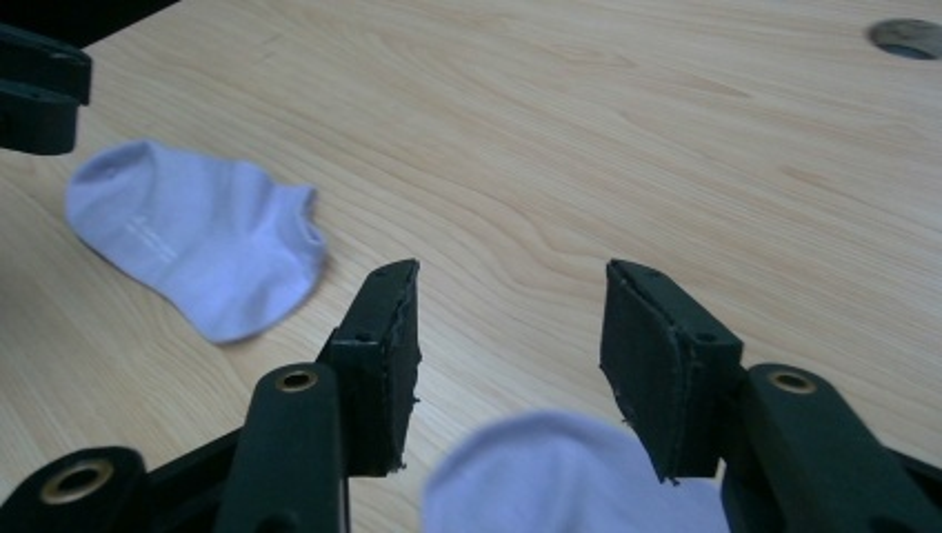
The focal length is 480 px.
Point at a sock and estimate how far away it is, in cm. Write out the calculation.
Pixel: (185, 214)
Endpoints: (150, 285), (246, 163)
Size in the image = sqrt((246 - 150)^2 + (285 - 163)^2) = 155 px
Physical size ≈ 7.8 cm
Distance = focal length * physical size / size in the image = 480 * 7.8 / 155 = 24.2 cm
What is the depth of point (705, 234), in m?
0.221
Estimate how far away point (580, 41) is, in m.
0.334
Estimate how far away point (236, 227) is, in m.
0.246
